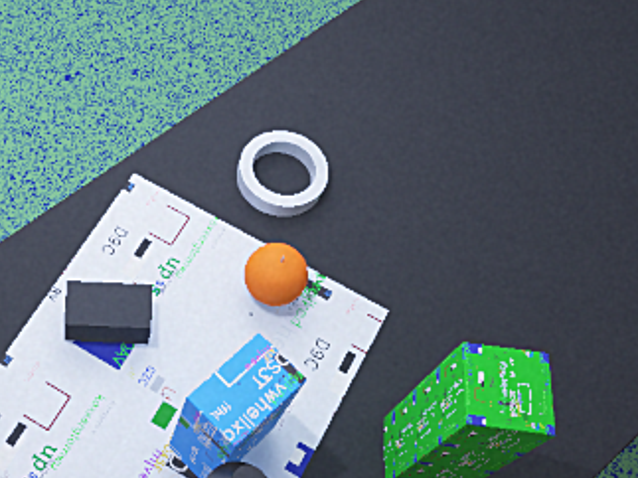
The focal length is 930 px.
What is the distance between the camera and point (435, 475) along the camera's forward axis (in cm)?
95.4

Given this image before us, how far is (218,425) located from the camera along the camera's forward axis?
0.816 m

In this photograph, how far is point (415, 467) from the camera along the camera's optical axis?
0.934 m

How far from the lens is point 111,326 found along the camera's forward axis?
95.9 cm

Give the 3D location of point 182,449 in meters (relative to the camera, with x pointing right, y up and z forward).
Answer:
(-0.135, -0.212, 0.928)

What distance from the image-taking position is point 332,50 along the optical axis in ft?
4.142

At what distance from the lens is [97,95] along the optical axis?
1957 mm

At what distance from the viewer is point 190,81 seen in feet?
6.654

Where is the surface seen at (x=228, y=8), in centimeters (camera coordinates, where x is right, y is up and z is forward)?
(-20.7, 52.1, 214.7)

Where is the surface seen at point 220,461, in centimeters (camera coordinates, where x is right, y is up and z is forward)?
(-9.0, -20.7, 86.5)

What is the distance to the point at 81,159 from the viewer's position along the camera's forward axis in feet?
6.154

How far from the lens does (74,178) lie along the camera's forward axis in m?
1.850
